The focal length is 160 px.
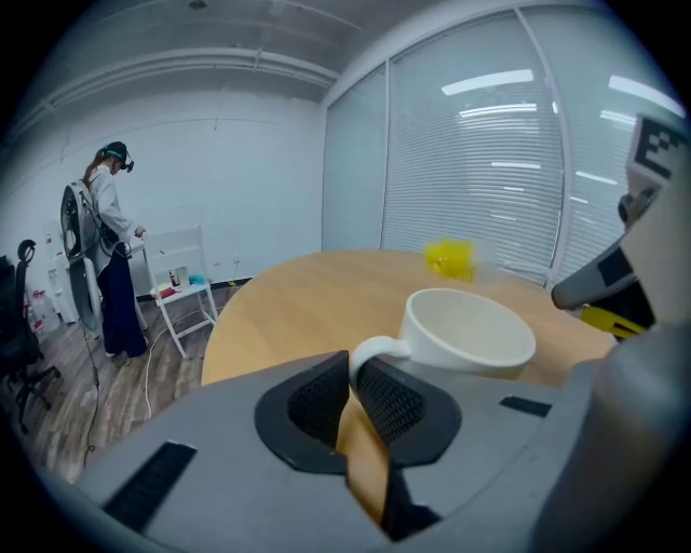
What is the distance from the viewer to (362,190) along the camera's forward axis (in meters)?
1.337

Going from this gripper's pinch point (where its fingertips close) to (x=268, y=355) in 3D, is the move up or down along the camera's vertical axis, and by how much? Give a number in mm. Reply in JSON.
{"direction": "down", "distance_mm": 33}

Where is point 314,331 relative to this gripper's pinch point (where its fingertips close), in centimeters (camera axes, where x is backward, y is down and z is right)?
(-9.0, 1.9, -5.2)

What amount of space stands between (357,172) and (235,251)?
1.680 m

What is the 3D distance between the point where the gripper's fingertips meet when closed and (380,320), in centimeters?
12.9

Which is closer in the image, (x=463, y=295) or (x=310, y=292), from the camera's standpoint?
(x=463, y=295)

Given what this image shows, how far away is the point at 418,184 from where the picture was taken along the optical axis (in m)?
0.912

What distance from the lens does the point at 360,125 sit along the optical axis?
1203mm

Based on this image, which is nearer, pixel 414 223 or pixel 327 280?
pixel 327 280

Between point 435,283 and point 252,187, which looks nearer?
point 435,283

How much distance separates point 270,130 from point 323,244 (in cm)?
164.0

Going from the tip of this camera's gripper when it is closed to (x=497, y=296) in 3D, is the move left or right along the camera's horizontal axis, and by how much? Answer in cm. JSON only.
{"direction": "right", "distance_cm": 36.9}

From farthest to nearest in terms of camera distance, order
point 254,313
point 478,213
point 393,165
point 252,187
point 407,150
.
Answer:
point 252,187, point 393,165, point 407,150, point 478,213, point 254,313

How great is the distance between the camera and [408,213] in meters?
1.015

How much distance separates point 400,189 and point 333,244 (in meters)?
1.044

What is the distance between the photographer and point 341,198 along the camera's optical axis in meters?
1.616

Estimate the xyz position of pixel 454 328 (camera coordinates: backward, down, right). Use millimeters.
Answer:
(-125, 48, 92)

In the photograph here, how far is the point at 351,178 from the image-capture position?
1.435 meters

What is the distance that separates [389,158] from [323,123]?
1.514 metres

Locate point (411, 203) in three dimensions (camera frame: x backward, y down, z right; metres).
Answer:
(-0.979, -0.465, 0.410)

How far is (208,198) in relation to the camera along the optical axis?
142.3cm

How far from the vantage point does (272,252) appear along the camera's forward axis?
2005 mm

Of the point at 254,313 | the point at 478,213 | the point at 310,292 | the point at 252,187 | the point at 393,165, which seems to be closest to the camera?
the point at 254,313

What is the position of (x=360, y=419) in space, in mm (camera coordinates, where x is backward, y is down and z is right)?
(-98, 109, 8)

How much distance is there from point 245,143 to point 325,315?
2.333 m

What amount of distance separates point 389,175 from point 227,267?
2063 mm

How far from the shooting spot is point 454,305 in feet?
0.406
